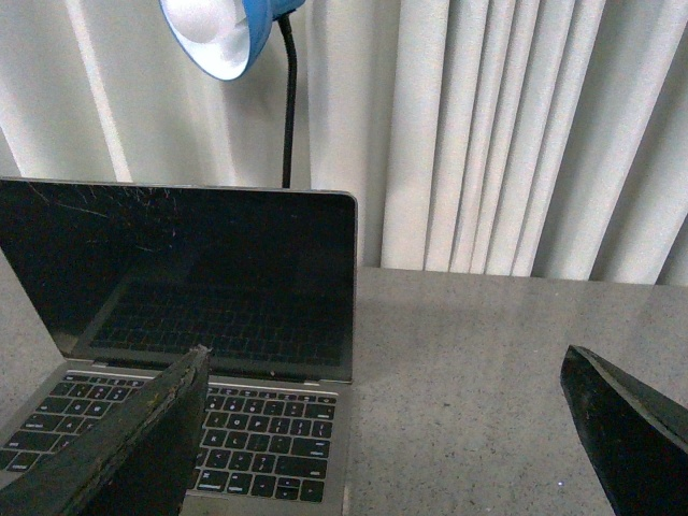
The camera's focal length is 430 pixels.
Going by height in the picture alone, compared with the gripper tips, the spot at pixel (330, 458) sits lower.
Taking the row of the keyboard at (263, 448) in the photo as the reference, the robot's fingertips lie above it.
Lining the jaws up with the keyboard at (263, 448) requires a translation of 7.7 cm left and 24.5 cm down.
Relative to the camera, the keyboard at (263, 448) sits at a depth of 35.9 cm.
